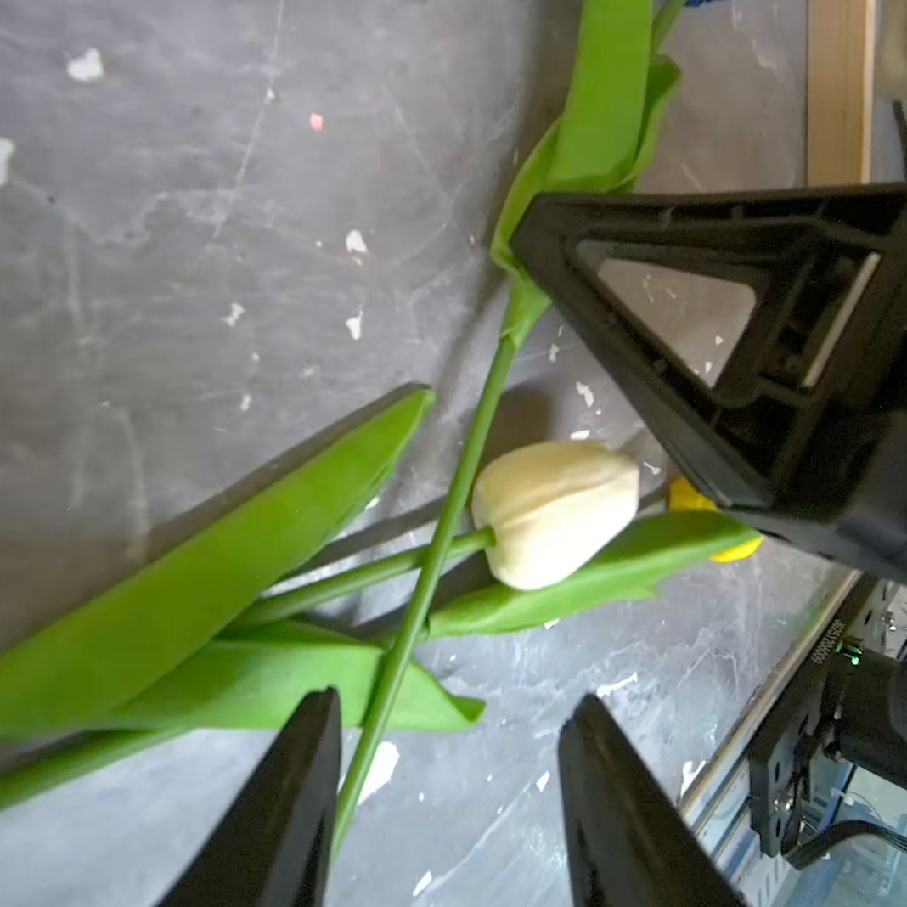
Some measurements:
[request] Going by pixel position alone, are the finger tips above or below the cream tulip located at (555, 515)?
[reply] Below
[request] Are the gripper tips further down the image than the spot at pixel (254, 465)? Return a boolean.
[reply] True
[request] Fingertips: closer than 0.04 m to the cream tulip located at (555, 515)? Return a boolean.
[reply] False
